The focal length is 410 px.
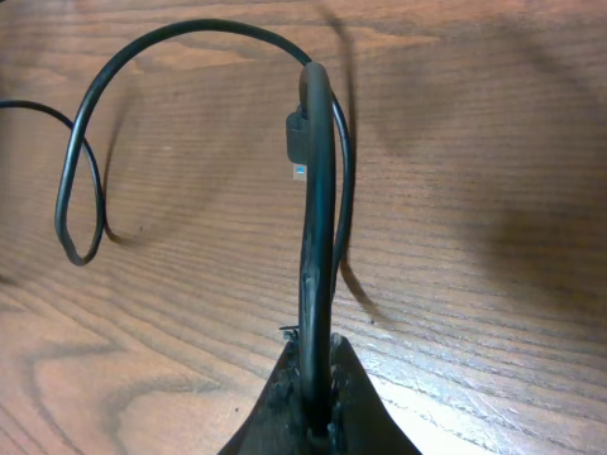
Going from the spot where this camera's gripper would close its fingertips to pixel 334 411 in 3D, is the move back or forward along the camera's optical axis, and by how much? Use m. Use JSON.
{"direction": "back", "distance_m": 0.031}

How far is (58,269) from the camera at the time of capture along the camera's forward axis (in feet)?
0.97

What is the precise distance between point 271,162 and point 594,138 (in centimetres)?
14.3

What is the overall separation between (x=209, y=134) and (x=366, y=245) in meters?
0.12

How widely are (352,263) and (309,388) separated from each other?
0.399 ft

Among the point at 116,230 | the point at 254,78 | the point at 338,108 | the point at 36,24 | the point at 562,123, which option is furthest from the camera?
the point at 36,24

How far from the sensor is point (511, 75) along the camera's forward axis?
0.17 meters

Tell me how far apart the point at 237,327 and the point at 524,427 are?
0.14 meters

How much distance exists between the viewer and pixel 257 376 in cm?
20.5

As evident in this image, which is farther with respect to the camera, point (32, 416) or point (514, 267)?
point (32, 416)

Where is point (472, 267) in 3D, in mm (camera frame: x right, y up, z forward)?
(68, -16, 163)

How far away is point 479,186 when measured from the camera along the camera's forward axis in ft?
0.55

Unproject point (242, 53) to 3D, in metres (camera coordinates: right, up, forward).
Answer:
(-0.036, 0.102, 0.240)

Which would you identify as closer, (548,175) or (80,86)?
(548,175)

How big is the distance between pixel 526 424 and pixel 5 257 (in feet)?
1.23

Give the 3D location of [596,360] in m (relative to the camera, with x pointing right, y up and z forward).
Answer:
(0.102, -0.046, 0.140)

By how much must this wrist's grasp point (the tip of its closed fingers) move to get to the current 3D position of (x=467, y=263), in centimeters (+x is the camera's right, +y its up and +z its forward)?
(6.5, 2.0, 7.0)

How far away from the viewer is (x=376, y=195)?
7.38 inches

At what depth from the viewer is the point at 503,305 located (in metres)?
0.16

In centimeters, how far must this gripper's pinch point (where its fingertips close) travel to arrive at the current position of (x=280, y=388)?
2.6

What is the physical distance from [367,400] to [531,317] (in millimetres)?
112

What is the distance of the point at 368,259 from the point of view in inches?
7.28

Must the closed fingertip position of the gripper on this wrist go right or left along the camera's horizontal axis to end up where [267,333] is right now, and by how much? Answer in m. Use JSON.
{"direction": "left", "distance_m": 0.019}

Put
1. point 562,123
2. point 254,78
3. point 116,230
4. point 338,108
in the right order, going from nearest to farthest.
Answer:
1. point 562,123
2. point 338,108
3. point 254,78
4. point 116,230

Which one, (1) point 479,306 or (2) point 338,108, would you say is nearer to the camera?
(1) point 479,306

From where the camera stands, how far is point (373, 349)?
17.8cm

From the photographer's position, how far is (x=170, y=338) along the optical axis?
236 mm
